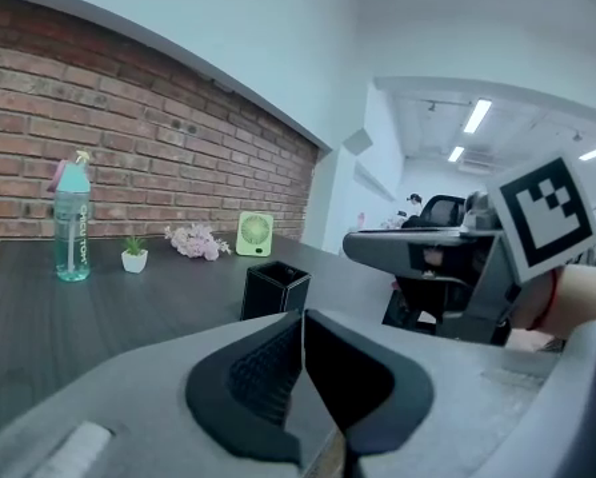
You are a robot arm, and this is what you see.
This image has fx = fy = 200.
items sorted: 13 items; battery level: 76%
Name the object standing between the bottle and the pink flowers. A small potted plant
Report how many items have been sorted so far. 13 items have been sorted so far.
Is the black square pen holder at [276, 290] more in the foreground than pixel [214, 95]? Yes or no? Yes.
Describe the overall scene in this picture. A gripper with black fingers faces a dark tabletop holding a few small items, with a red brick wall behind it. On the right, a hand holds another device with a black-and-white square marker, and a bright office-like room is visible in the background.
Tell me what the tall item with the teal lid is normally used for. It is normally used for carrying and drinking water or other beverages.
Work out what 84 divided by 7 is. 84 divided by 7 is 12.
